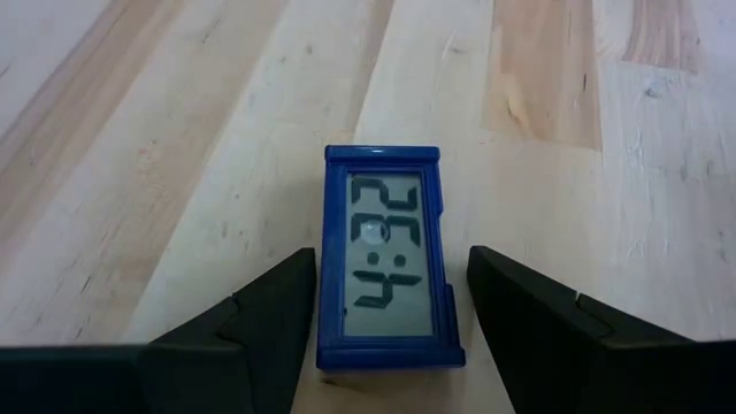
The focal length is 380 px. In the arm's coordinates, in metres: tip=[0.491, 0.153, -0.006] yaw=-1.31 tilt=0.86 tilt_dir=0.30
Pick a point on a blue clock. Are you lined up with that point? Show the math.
Blue clock: at (391, 260)
Where the gripper would land if lowered straight down: (402, 270)
Offset right in the image ≈ -0.003 m
Offset up in the image ≈ -0.001 m
Image right, in the arm's axes = (cos(yaw), sin(yaw)) = (cos(-1.31), sin(-1.31)) = (0.258, -0.966)
Image up, in the arm's axes = (-sin(yaw), cos(yaw)) = (0.966, 0.258)
Move = offset right × image right + offset up × image up = -0.003 × (0.258, -0.966) + (-0.001) × (0.966, 0.258) = (-0.002, 0.003) m
Target = tip + move = (0.491, 0.153) + (-0.002, 0.003) = (0.489, 0.156) m
Length of the move = √((-0.002)² + 0.003²) = 0.004 m
Lined up (within 0.02 m)? 0.004 < 0.02, so yes
